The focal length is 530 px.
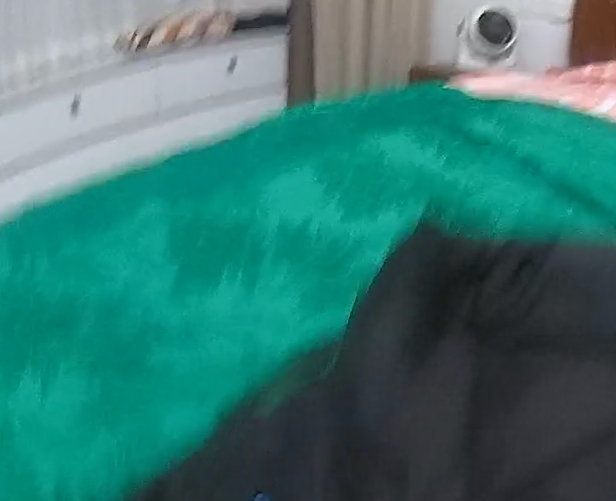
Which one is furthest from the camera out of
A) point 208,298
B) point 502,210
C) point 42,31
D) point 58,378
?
point 42,31

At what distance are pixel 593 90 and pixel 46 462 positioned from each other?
4.464 ft

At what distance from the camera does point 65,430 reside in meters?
0.29

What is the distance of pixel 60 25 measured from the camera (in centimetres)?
166.9

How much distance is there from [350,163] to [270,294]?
0.961ft

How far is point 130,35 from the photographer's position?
174.9cm

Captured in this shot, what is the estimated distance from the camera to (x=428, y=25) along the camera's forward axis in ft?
6.96

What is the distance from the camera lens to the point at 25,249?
51.4 cm

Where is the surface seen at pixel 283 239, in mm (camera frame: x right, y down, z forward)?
(-22, -10, 482)

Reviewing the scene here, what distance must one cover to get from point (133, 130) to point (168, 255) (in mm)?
1540

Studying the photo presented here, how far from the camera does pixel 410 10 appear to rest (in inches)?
80.07

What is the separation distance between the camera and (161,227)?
20.63 inches

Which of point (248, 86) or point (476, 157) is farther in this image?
point (248, 86)

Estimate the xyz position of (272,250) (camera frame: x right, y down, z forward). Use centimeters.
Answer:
(-3.1, 0.0, 46.3)

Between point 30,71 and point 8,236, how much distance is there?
1.46 metres

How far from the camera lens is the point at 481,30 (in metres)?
1.77

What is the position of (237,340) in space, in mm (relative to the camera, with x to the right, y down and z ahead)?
(-49, 59, 355)

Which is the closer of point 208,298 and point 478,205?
point 208,298

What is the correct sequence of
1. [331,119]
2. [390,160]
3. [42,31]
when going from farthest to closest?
[42,31], [331,119], [390,160]

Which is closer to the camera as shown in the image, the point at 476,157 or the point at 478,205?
the point at 478,205

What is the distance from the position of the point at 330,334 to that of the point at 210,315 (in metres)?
0.09

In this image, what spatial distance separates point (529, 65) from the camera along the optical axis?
1.81 m

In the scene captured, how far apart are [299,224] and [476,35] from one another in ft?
5.26
